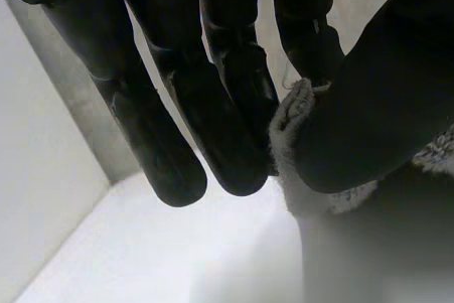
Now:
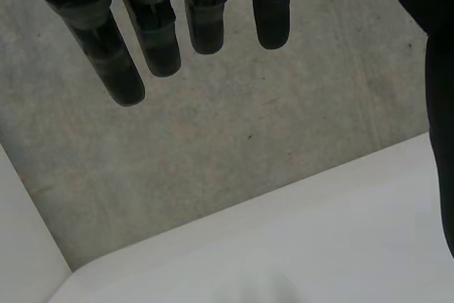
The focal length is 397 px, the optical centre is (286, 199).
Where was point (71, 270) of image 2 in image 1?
[110, 183]
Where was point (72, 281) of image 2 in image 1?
[112, 194]
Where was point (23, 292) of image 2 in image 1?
[68, 200]
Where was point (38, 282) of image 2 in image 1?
[81, 192]
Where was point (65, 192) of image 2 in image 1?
[101, 107]
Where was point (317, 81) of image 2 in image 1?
out of view
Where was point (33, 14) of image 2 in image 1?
out of view
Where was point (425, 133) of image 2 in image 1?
out of view
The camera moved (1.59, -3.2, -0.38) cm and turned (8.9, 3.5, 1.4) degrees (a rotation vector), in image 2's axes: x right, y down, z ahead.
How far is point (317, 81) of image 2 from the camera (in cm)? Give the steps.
Match in image 1: out of view, so can't triangulate
Estimated depth: about 65.5 cm
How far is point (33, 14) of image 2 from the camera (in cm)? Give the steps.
Match in image 1: out of view, so can't triangulate
Estimated depth: about 56.7 cm
